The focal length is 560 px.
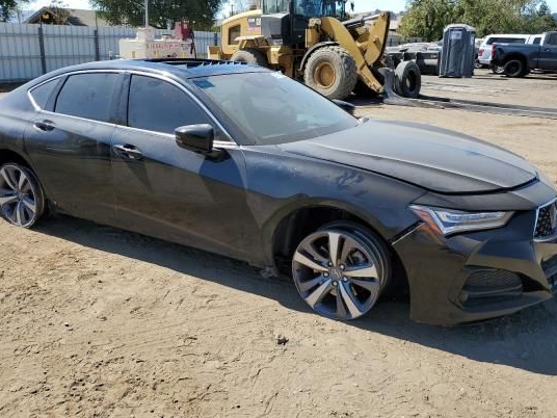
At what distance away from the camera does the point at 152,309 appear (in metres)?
3.71

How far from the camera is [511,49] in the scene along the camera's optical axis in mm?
26261

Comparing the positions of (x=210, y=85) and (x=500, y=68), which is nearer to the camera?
(x=210, y=85)

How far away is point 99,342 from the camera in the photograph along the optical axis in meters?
3.34

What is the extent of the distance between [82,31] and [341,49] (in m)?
14.1

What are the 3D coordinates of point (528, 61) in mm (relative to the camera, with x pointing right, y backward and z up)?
(11620, -26127, 6838)

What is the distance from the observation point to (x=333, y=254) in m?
3.47

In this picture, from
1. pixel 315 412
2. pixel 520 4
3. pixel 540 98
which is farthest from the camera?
pixel 520 4

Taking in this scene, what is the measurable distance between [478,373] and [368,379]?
0.59m

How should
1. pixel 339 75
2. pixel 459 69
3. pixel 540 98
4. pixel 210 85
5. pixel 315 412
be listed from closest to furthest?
pixel 315 412, pixel 210 85, pixel 339 75, pixel 540 98, pixel 459 69

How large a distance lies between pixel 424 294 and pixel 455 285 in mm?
185

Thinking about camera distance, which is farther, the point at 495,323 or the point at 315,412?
the point at 495,323

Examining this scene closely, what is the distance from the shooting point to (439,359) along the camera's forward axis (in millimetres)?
3131

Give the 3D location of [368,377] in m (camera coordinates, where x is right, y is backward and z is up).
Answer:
(0.47, -2.97, -0.89)

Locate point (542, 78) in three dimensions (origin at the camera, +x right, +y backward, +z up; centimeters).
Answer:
(1267, -2693, 625)

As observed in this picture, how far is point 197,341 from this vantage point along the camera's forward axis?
3.33 metres

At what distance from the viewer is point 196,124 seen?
12.9ft

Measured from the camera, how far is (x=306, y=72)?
1407 centimetres

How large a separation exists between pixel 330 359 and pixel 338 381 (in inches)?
7.8

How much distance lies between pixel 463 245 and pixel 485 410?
83 cm

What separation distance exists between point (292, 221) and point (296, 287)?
437 millimetres

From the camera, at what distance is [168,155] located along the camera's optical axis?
3962mm

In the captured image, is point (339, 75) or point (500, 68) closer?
point (339, 75)
